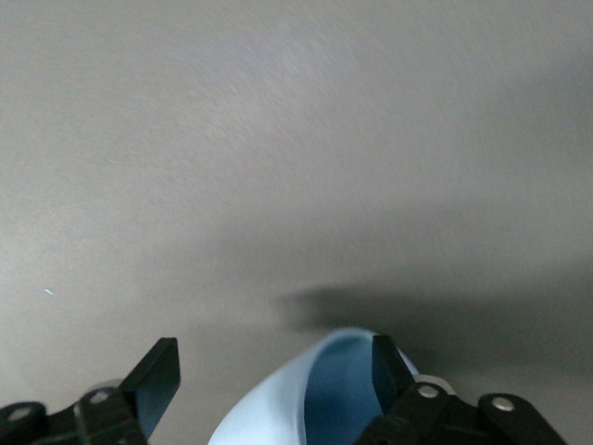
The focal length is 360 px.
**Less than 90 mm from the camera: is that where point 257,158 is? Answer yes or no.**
no

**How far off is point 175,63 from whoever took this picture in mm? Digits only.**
167

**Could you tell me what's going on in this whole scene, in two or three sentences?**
Two black gripper fingers with metal screws reach in from the bottom of the view, spread apart. A pale blue, hollow, cup-like object sits by the right finger. The rest of the view is a mostly bare grey surface with a soft dark shadow on the right.

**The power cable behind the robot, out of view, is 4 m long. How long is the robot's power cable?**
4 m

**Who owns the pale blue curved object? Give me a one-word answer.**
Unknown

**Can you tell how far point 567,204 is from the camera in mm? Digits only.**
121

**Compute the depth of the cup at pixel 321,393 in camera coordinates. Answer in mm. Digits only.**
178

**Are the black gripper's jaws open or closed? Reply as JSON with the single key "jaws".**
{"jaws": "open"}

